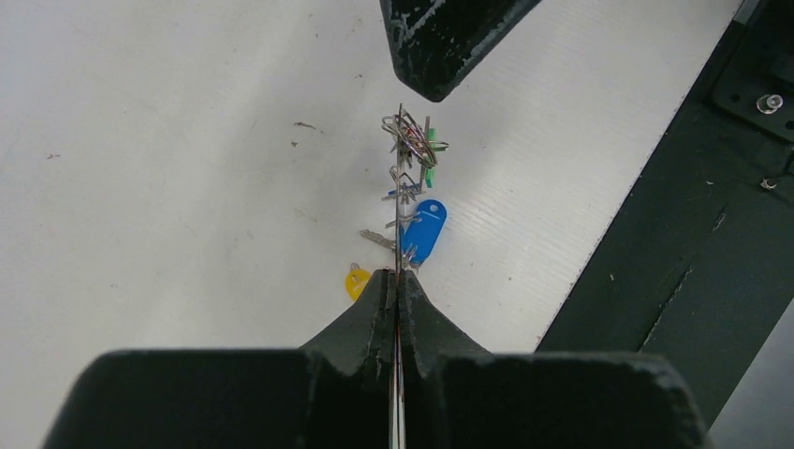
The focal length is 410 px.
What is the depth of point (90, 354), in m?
0.339
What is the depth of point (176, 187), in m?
0.330
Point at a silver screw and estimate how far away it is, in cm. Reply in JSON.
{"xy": [770, 102], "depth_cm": 26.8}
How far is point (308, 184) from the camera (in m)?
0.316
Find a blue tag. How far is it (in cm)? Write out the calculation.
Pixel: (418, 240)
Edges: (413, 250), (438, 201)
Span in pixels = sqrt((438 - 413)**2 + (250 - 201)**2) = 55 px
Actual span ~ 4.1 cm
Depth = focal length * actual span / span in pixels = 410 * 4.1 / 55 = 30.6 cm
